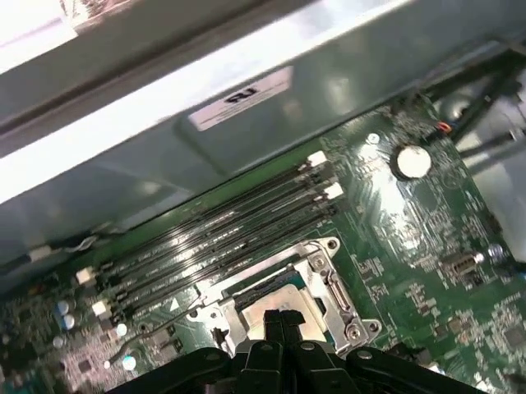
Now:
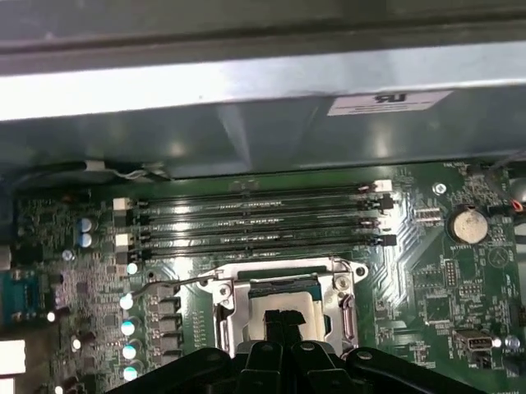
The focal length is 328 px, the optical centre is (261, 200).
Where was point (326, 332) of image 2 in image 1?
[323, 313]
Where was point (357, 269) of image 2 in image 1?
[329, 243]
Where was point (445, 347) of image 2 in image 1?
[437, 281]
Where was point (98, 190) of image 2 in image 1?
[63, 269]
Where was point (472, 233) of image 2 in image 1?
[419, 167]
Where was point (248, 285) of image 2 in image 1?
[232, 300]
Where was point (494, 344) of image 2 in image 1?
[477, 260]
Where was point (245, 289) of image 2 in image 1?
[231, 305]
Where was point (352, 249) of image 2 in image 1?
[316, 226]
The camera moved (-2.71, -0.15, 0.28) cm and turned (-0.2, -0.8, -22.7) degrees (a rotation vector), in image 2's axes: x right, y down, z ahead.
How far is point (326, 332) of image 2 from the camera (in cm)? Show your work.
Same point in image 1: (323, 313)
Lens distortion: small
Corrected for the turn = (323, 313) rotated by (0.2, 0.8, 22.7) degrees = (279, 328)
Parallax in x = 279 - 326 = -47 px
Pixels from centre = 279 - 261 = 18 px
Depth = (focal length * move right - pixels from centre * move ahead) / parallax = (328 * (-2.71) - 18 * 0.28) / (-47) = (-888.88 - 5.04) / (-47) = -893.92 / (-47) = 19.0 cm
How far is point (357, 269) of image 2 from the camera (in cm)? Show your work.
Same point in image 1: (329, 243)
Lens distortion: small
Corrected for the turn = (329, 243) rotated by (0.2, 0.8, 22.7) degrees = (312, 266)
Parallax in x = 312 - 357 = -45 px
Pixels from centre = 312 - 261 = 51 px
Depth = (focal length * move right - pixels from centre * move ahead) / parallax = (328 * (-2.71) - 51 * 0.28) / (-45) = (-888.88 - 14.28) / (-45) = -903.16 / (-45) = 20.1 cm
